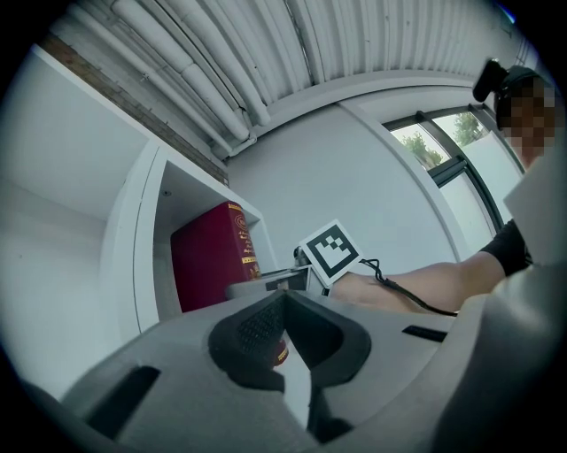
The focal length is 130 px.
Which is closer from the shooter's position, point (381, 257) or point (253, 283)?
point (253, 283)

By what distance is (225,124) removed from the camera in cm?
59.5

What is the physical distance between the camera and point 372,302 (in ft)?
0.48

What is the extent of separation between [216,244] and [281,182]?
655 mm

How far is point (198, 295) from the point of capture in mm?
194

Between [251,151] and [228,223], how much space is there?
3.177ft

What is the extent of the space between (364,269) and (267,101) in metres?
1.34

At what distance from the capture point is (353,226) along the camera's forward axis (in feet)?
1.93

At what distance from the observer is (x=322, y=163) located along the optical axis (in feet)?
2.40

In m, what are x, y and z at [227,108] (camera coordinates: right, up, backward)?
(-0.292, 0.599, -0.528)

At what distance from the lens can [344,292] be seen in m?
0.15

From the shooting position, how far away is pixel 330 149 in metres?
0.74

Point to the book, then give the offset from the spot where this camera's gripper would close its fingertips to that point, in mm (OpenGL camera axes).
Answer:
[208,265], offset (-134, -16, -92)

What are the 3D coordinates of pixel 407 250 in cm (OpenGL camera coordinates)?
(55.7, -11.9, -47.5)

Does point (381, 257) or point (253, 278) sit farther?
point (381, 257)

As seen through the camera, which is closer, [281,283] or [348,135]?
[281,283]

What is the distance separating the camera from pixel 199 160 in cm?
70.0

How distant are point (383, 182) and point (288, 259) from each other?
0.64 metres
